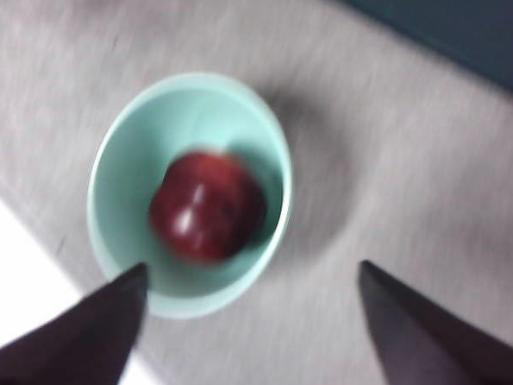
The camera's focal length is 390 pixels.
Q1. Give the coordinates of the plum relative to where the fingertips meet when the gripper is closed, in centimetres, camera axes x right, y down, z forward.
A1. (-2.4, -1.6, 7.5)

